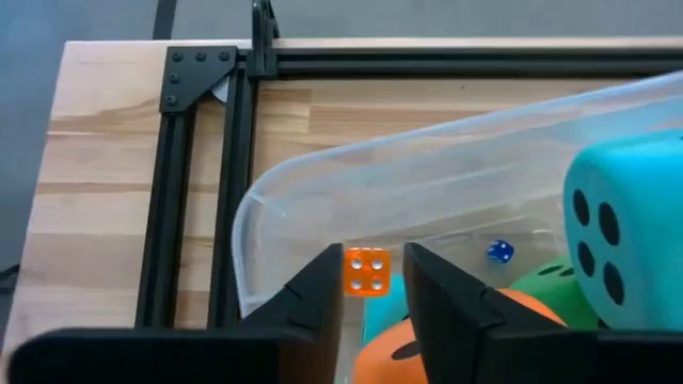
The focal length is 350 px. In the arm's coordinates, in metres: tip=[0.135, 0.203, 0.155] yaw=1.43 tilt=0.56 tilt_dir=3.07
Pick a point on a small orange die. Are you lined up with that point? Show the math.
Small orange die: at (366, 260)
Spot straight below the gripper: (376, 255)
Error right in the picture ≈ -0.004 m
Error up in the picture ≈ -0.002 m
Picture right, in the arm's axes = (cos(yaw), sin(yaw)) = (cos(1.43), sin(1.43)) = (0.140, 0.990)
Picture up, in the arm's axes = (-sin(yaw), cos(yaw)) = (-0.990, 0.140)
Move = error right × picture right + error up × picture up = -0.004 × (0.140, 0.990) + (-0.002) × (-0.990, 0.140) = (0.001, -0.004) m
Goal = tip + move = (0.135, 0.203) + (0.001, -0.004) = (0.136, 0.199) m
Length of the move = √(0.001² + (-0.004)²) = 0.004 m
Lined up (within 0.02 m)? 0.004 < 0.02, so yes
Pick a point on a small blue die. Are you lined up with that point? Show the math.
Small blue die: at (502, 251)
Spot straight below the gripper: (376, 255)
Error right in the picture ≈ 0.105 m
Error up in the picture ≈ 0.010 m
Picture right, in the arm's axes = (cos(yaw), sin(yaw)) = (cos(1.43), sin(1.43)) = (0.140, 0.990)
Picture up, in the arm's axes = (-sin(yaw), cos(yaw)) = (-0.990, 0.140)
Move = error right × picture right + error up × picture up = 0.105 × (0.140, 0.990) + 0.010 × (-0.990, 0.140) = (0.005, 0.105) m
Goal = tip + move = (0.135, 0.203) + (0.005, 0.105) = (0.140, 0.308) m
Length of the move = √(0.005² + 0.105²) = 0.105 m
Lined up (within 0.02 m)? 0.105 ≥ 0.02, so no
